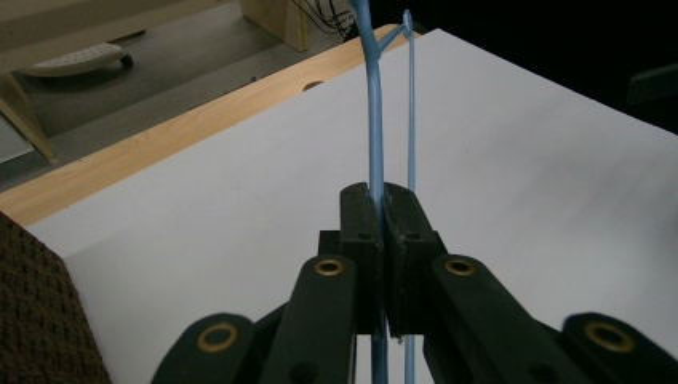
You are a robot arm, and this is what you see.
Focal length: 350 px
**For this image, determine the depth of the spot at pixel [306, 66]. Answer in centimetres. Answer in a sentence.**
In this image, the depth of the spot at pixel [306, 66] is roughly 55.7 cm.

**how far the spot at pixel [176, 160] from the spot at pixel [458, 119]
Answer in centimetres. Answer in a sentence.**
The 3D distance between the spot at pixel [176, 160] and the spot at pixel [458, 119] comes to 34.6 cm.

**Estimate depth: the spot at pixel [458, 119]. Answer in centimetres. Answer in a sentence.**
The spot at pixel [458, 119] lies at roughly 44.1 cm from the camera.

